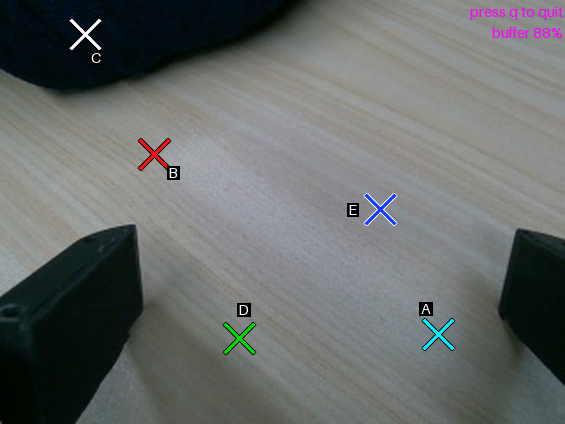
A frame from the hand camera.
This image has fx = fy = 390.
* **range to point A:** 9.6cm
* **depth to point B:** 12.1cm
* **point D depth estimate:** 9.5cm
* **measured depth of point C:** 11.4cm
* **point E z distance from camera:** 11.1cm
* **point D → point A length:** 5.0cm
